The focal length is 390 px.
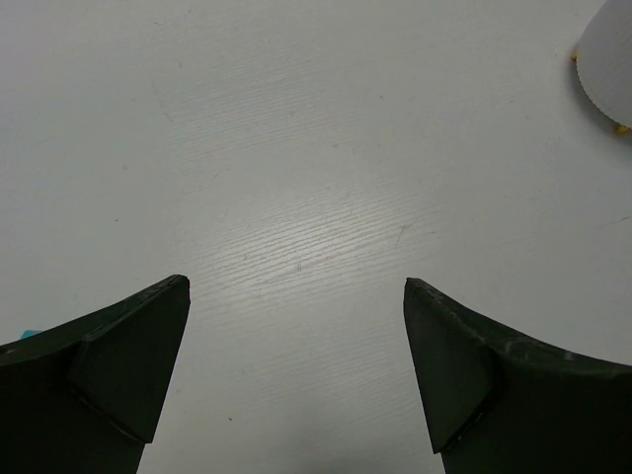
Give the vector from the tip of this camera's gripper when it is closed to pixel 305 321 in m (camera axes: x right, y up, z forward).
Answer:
(0.003, -0.052, 0.180)

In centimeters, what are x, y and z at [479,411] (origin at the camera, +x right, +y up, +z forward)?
(3.7, -3.7, 8.2)

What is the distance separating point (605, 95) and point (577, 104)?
3.7 cm

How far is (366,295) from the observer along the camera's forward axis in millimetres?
335

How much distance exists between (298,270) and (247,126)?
149 mm

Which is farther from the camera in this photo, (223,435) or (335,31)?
(335,31)

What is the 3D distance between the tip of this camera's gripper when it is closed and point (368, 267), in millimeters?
200

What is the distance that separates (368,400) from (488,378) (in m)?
0.26

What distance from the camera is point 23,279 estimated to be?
13.34 inches

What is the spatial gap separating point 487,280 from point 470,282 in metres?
0.01

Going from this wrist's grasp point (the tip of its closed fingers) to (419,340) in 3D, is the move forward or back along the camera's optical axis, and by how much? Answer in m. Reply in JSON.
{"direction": "back", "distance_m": 0.023}

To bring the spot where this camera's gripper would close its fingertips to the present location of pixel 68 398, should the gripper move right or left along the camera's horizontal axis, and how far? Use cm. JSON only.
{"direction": "left", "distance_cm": 4.3}

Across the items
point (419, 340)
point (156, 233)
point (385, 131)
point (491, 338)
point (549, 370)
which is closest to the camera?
point (549, 370)

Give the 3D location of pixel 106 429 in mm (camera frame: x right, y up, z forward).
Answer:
(-48, -44, 91)

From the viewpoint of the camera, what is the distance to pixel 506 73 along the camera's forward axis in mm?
387

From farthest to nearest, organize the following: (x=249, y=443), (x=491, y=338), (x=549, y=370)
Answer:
(x=249, y=443) → (x=491, y=338) → (x=549, y=370)

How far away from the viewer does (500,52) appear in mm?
393

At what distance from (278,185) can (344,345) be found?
0.15 m

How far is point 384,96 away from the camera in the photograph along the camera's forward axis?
0.38 metres

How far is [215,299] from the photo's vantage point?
1.097ft

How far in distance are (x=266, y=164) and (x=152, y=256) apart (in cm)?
13.2

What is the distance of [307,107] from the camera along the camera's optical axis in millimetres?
379

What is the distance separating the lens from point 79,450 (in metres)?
0.08

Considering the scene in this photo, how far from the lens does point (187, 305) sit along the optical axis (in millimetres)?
150

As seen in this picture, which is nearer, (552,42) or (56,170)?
(56,170)

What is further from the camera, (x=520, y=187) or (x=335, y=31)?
(x=335, y=31)

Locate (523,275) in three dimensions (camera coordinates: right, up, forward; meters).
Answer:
(0.189, -0.030, 0.338)
